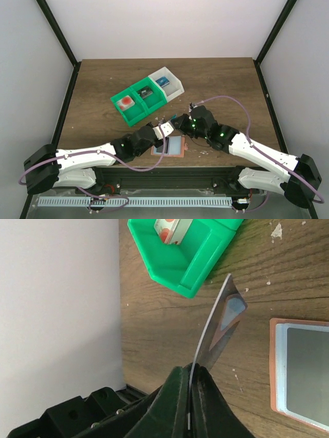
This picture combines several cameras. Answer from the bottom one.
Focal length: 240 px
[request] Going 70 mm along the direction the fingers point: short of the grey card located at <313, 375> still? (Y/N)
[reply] Y
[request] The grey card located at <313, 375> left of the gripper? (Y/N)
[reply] N
